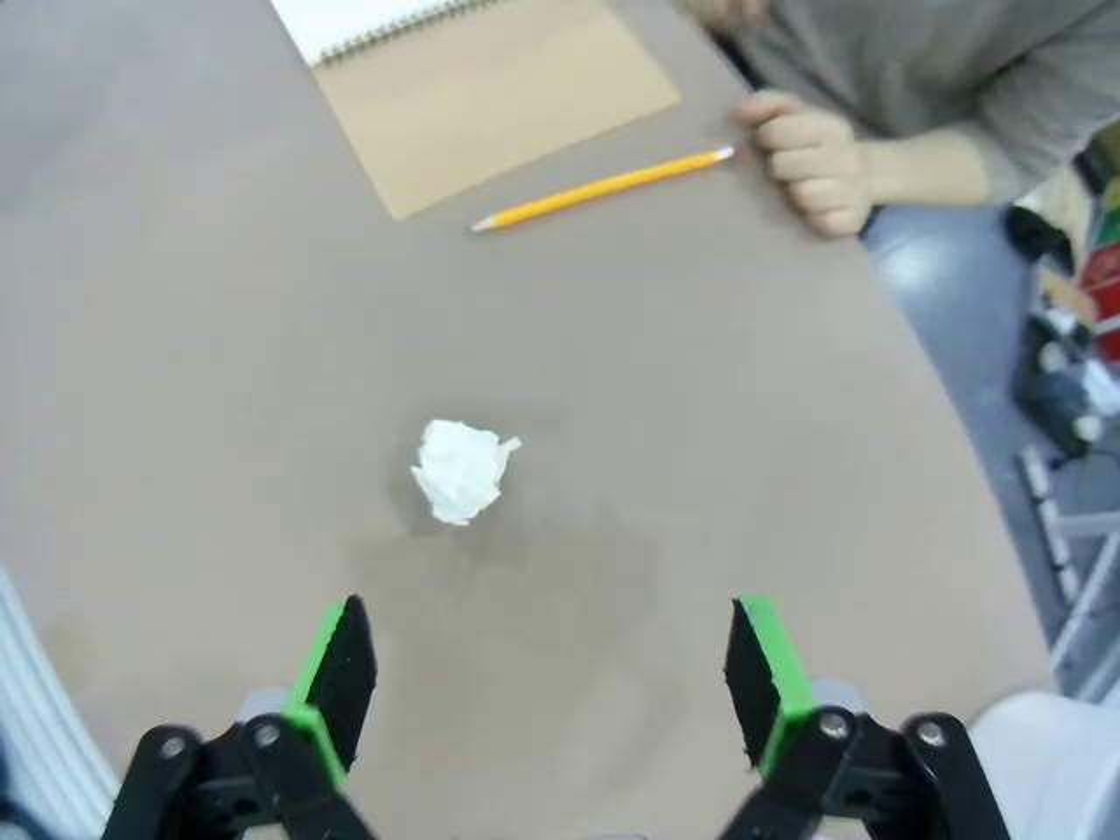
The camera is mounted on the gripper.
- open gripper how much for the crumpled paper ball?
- The width of the crumpled paper ball is 0.043 m.
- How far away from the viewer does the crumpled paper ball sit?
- The camera's distance to the crumpled paper ball comes out to 0.305 m.
